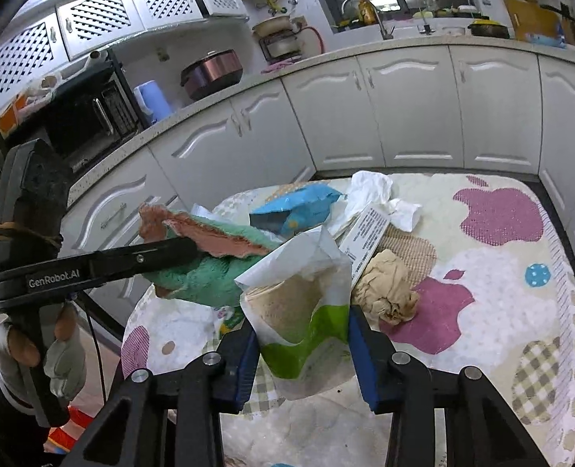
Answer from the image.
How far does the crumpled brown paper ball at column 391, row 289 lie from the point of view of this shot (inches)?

Depth: 6.7 inches.

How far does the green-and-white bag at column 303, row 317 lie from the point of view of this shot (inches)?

Depth: 3.9 inches.

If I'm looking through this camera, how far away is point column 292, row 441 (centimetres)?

The depth is 13.4 centimetres.

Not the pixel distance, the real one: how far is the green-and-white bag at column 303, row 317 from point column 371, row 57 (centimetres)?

Close to 124.8 centimetres.

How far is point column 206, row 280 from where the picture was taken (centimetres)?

16.1 centimetres.

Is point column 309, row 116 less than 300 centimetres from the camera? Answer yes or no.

Yes.

